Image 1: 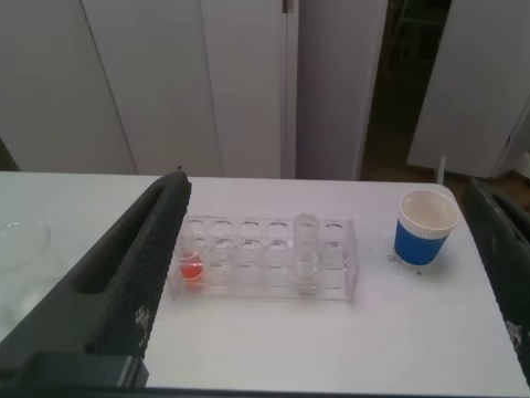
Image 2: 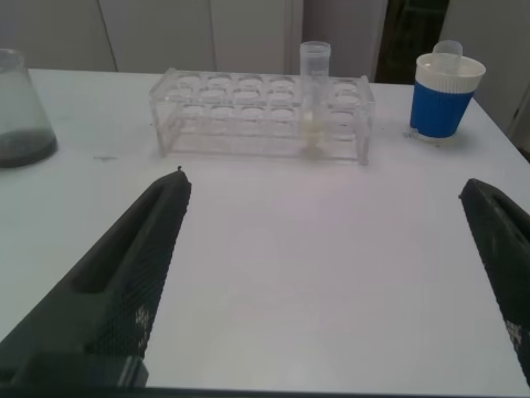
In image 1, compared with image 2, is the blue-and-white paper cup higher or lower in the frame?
lower

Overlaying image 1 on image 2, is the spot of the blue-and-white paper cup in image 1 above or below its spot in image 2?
below

